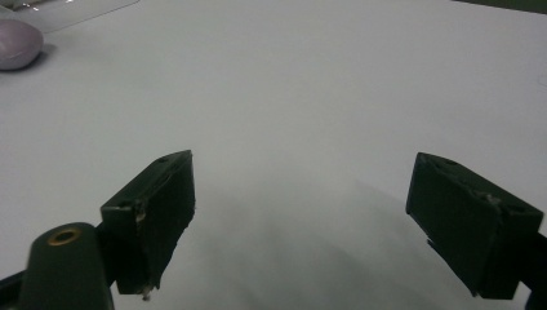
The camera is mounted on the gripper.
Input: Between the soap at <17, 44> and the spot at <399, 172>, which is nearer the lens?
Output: the spot at <399, 172>
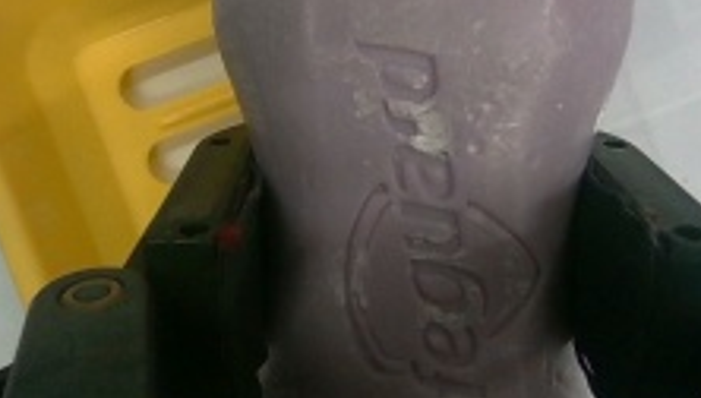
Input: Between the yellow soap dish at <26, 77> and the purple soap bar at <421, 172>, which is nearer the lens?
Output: the purple soap bar
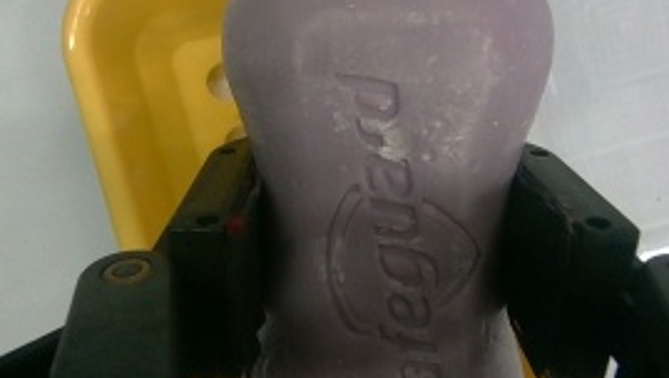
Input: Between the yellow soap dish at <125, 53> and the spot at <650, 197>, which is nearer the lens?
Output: the yellow soap dish at <125, 53>
